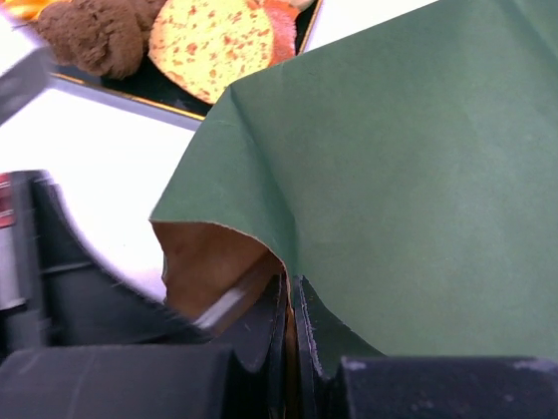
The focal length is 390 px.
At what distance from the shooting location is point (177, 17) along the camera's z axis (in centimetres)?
30.4

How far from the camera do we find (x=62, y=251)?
0.143 metres

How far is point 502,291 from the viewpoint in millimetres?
217

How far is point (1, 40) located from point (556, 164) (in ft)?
0.977

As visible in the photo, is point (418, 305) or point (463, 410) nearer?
point (463, 410)

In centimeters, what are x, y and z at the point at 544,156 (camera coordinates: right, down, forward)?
(17.2, -3.5, 24.6)

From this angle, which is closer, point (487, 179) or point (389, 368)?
point (389, 368)

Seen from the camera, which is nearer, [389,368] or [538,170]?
[389,368]

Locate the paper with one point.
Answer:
(434, 176)

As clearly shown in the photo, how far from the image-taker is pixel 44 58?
162mm

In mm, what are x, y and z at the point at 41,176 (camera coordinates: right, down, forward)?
(-84, -12, 142)

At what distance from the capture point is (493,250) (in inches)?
8.88

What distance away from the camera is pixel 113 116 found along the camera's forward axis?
33.1 cm

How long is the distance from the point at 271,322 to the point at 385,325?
0.424ft

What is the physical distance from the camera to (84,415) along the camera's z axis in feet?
0.101

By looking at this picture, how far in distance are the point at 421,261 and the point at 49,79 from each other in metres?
0.208

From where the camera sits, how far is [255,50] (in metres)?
0.278
